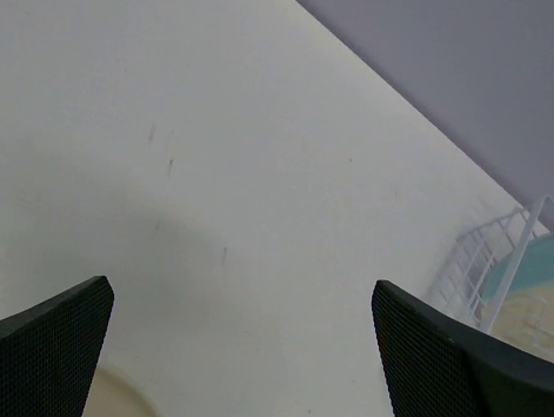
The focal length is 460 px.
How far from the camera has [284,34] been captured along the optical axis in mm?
501

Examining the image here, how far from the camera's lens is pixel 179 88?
0.399 metres

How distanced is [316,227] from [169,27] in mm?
229

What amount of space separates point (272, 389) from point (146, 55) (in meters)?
0.300

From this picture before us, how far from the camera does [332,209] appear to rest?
482 millimetres

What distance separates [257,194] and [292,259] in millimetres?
68

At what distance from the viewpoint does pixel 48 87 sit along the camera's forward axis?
32.8cm

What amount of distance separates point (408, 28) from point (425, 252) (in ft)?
0.863

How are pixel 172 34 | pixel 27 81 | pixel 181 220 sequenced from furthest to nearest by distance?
pixel 172 34, pixel 181 220, pixel 27 81

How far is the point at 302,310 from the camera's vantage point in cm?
42.1

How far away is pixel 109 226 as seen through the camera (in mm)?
331

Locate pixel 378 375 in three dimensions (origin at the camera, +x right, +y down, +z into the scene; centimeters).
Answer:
(10.3, 17.0, 46.6)

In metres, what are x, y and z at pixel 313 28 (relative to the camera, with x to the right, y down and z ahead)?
(0.041, -0.204, 0.536)

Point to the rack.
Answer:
(471, 270)

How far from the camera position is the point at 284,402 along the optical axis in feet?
1.267

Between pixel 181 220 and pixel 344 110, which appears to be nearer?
pixel 181 220

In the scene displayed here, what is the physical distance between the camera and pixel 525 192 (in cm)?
77.4

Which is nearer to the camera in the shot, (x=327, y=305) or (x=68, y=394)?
(x=68, y=394)
